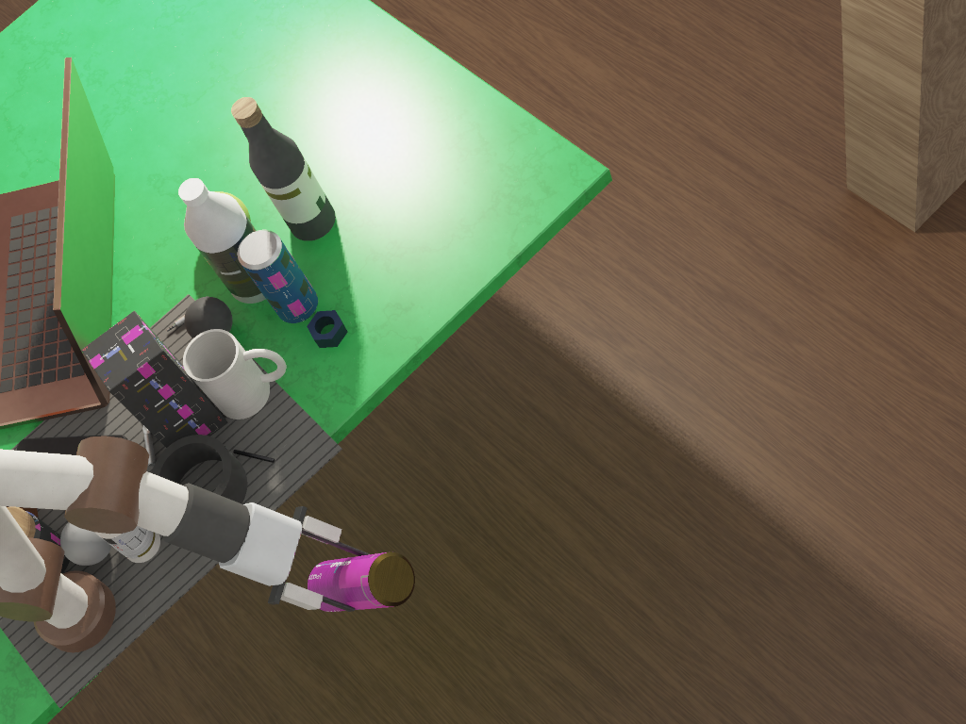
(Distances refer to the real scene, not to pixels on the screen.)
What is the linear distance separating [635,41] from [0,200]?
1400 mm

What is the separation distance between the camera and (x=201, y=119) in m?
1.950

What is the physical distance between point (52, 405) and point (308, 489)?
87.4 centimetres

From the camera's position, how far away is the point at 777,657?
2.274 m

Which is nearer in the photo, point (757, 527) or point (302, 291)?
point (302, 291)

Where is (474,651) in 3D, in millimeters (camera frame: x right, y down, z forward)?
(-13, 472, 2392)

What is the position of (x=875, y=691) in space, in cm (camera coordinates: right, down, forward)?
(59.2, 49.7, 221.6)

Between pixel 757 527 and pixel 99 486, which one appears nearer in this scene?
pixel 99 486

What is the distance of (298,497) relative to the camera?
2600mm

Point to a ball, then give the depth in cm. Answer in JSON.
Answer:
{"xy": [83, 546], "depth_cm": 162.6}

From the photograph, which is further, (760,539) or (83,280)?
(760,539)

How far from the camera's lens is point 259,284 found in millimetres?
1682

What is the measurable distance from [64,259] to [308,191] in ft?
0.976

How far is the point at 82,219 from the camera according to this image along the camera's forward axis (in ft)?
5.634

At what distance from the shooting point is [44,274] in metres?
1.868

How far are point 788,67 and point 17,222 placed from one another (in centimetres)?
151.4

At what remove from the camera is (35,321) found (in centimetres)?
183.6

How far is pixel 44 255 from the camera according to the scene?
6.178 ft
